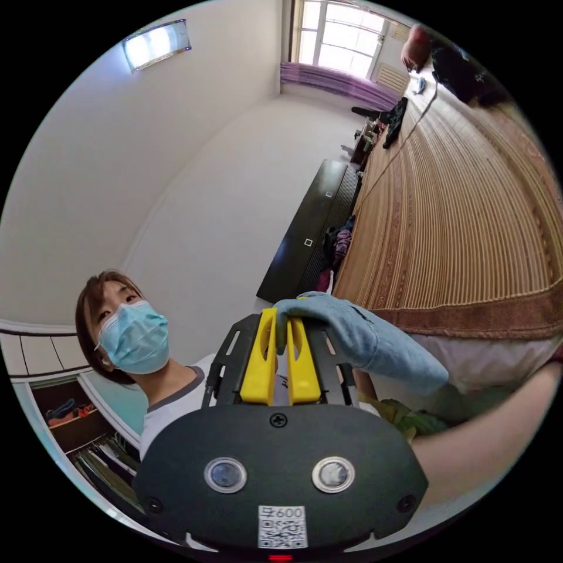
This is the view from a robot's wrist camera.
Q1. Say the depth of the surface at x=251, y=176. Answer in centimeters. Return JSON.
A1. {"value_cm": 172.4}

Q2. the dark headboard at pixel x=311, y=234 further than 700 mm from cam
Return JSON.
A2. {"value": true}

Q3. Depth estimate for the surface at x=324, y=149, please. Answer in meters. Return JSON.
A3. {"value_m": 1.768}

